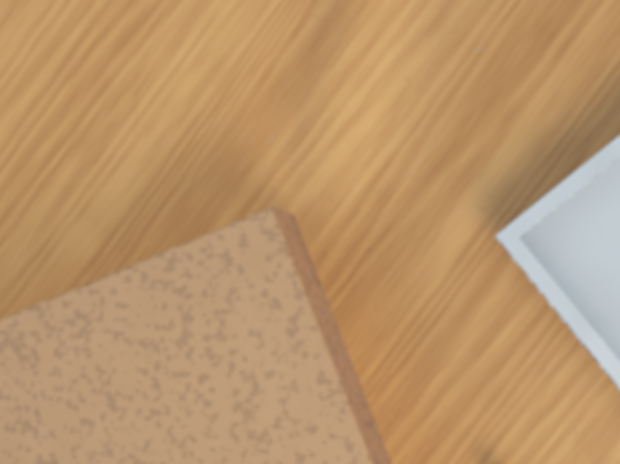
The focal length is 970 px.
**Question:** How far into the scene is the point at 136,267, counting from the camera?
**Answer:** approximately 26 centimetres

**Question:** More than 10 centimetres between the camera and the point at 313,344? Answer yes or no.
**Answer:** yes

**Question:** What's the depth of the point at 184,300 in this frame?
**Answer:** approximately 26 centimetres

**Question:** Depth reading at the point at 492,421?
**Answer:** approximately 27 centimetres

